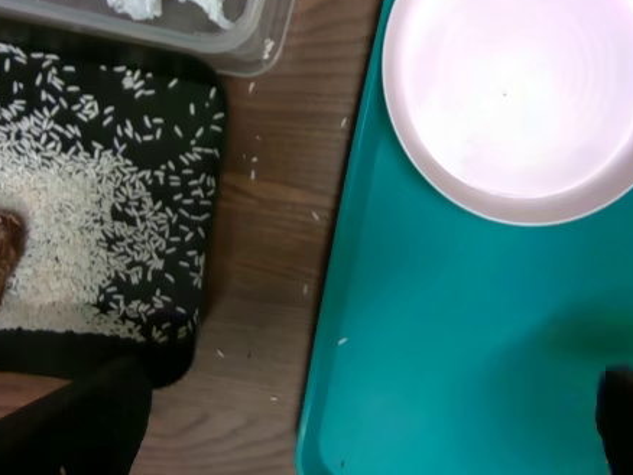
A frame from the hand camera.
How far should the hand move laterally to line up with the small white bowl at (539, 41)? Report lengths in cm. 10.1 centimetres right
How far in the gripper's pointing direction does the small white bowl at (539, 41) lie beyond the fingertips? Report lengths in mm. 236 millimetres
